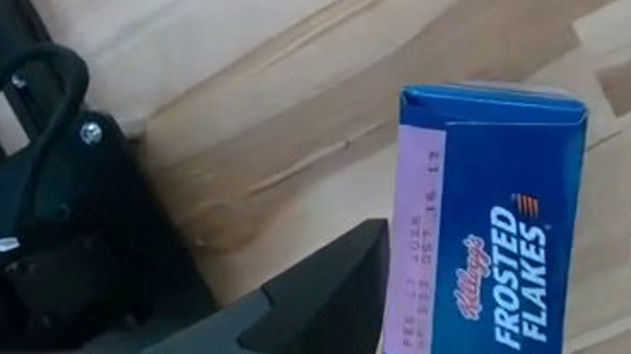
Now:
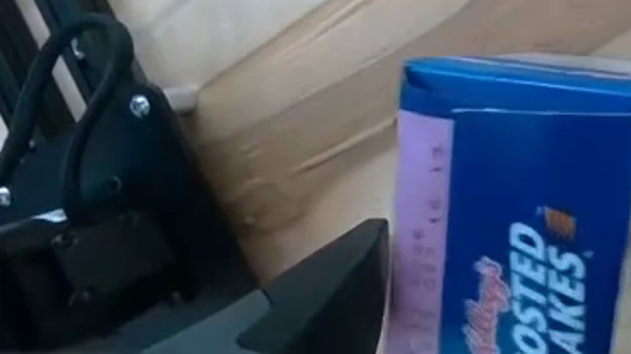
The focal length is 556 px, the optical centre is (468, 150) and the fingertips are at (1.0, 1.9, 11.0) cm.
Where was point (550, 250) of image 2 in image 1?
[520, 225]
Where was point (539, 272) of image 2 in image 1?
[512, 243]
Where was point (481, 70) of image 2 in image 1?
[462, 93]
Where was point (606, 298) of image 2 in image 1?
[561, 260]
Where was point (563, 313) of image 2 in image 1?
[531, 273]
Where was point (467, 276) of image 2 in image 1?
[457, 250]
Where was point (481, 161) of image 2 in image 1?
[468, 161]
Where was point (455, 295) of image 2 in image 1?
[447, 266]
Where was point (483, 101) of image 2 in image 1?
[468, 116]
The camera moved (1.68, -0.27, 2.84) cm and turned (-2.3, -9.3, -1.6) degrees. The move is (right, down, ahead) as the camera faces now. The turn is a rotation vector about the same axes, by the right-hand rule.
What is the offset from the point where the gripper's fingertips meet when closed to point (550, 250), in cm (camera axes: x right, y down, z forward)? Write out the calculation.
In image 1: (520, 225)
Lens distortion: small
Without the rotation = (520, 225) rotated by (2.3, 9.3, 1.6) degrees = (611, 207)
Shift in x = 611 − 550 = 61 px
Pixels from centre = 611 − 468 = 143 px
Depth = (focal length × move right − pixels from centre × move ahead) / shift = (556 × 1.68 − 143 × 2.84) / 61 = (934.08 − 406.12) / 61 = 527.96 / 61 = 8.7 cm
Right of the camera = (x − centre x) × depth / focal length = (550 − 468) × 8.7 / 556 = 1.3 cm
Down from the camera = (y − centre y) × depth / focal length = (250 − 150) × 8.7 / 556 = 1.6 cm
Offset = (right, down, depth) − fingertips = (1.3, 1.6, 8.7) − (1.0, 1.9, 11.0) = (0.3, -0.3, -2.3) cm
If I closed now, would that point be between the fingertips? maybe
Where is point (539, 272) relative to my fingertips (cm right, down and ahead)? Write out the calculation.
In image 1: (512, 243)
Lens distortion: small
Without the rotation = (512, 243) rotated by (2.3, 9.3, 1.6) degrees = (602, 225)
Shift in x = 602 − 539 = 63 px
Pixels from centre = 602 − 468 = 134 px
Depth = (focal length × move right − pixels from centre × move ahead) / shift = (556 × 1.68 − 134 × 2.84) / 63 = (934.08 − 380.56) / 63 = 553.52 / 63 = 8.8 cm
Right of the camera = (x − centre x) × depth / focal length = (539 − 468) × 8.8 / 556 = 1.1 cm
Down from the camera = (y − centre y) × depth / focal length = (272 − 150) × 8.8 / 556 = 1.9 cm
Offset = (right, down, depth) − fingertips = (1.1, 1.9, 8.8) − (1.0, 1.9, 11.0) = (0.1, 0.0, -2.2) cm
If I closed now, would that point be between the fingertips? yes
